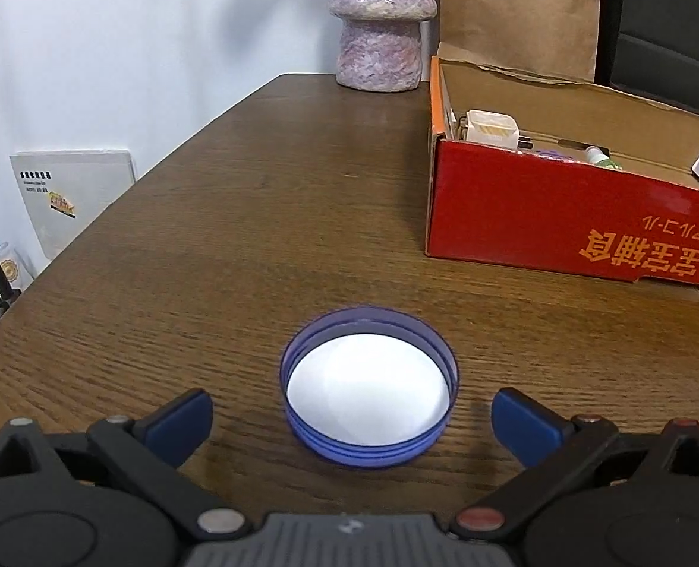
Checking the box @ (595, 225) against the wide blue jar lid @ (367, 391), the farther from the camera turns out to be the box.
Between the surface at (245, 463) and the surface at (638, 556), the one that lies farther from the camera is the surface at (245, 463).
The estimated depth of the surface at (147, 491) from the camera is 65 mm.
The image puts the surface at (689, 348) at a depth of 185 mm.
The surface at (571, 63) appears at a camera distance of 446 mm.
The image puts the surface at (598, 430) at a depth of 87 mm.
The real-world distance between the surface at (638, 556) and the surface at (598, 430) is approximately 47 mm.
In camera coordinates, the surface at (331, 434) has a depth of 152 mm.
